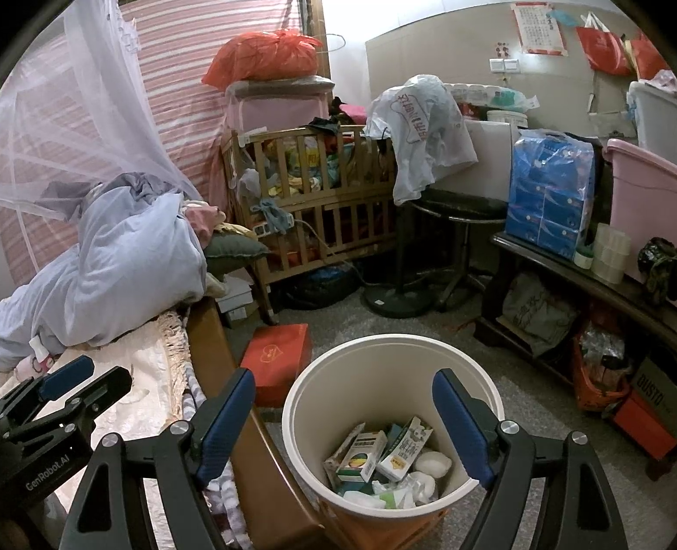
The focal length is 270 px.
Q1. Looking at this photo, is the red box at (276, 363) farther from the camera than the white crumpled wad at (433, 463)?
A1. yes

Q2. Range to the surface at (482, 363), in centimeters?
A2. Roughly 85.3 centimeters from the viewpoint.

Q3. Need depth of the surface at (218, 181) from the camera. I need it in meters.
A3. Estimated at 1.423 meters.

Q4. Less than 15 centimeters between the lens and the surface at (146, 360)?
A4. no

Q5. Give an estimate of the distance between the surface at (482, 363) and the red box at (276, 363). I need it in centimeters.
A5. Around 74.2 centimeters.

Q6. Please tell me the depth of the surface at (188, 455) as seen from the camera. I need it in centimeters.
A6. Somewhere near 6.1 centimeters.

